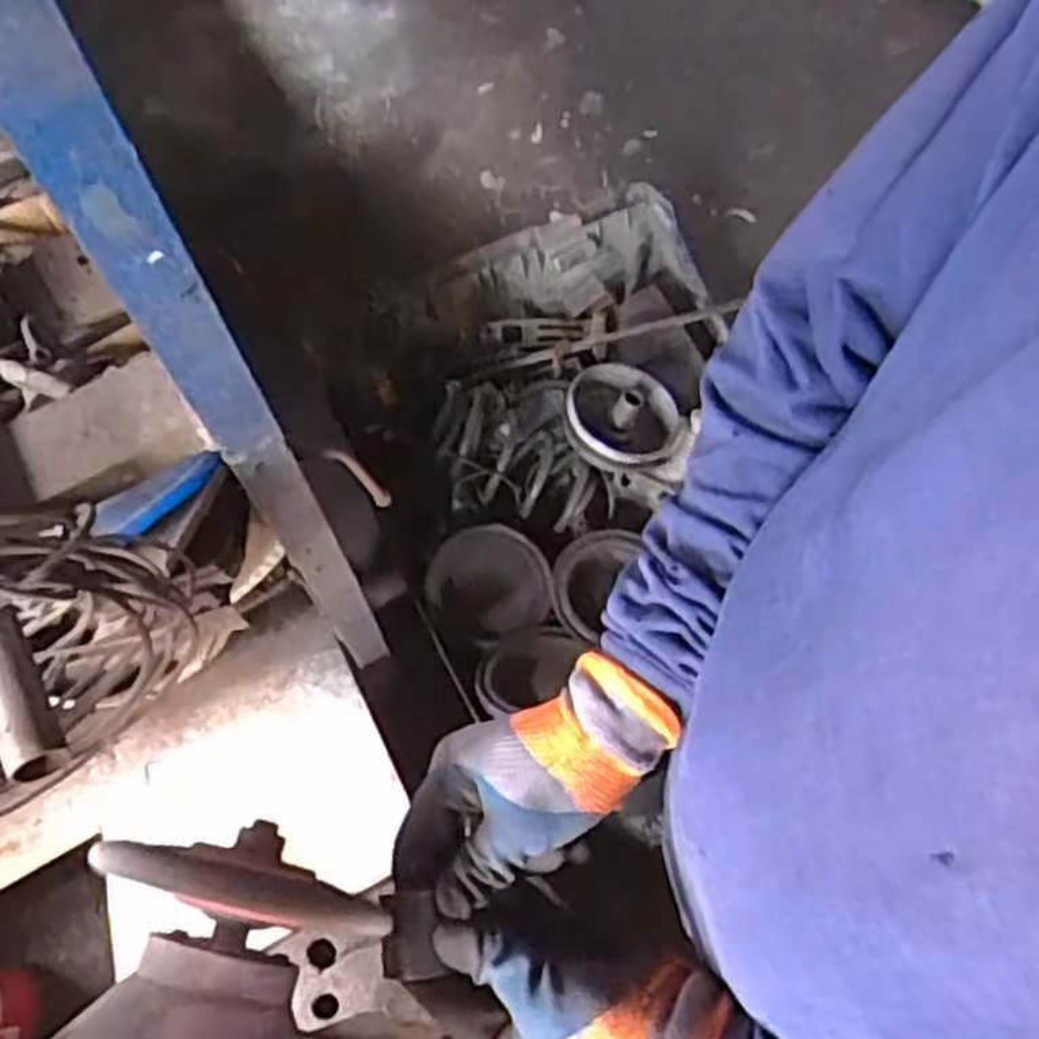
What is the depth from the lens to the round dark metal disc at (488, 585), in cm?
147.7
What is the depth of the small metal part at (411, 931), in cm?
46.1
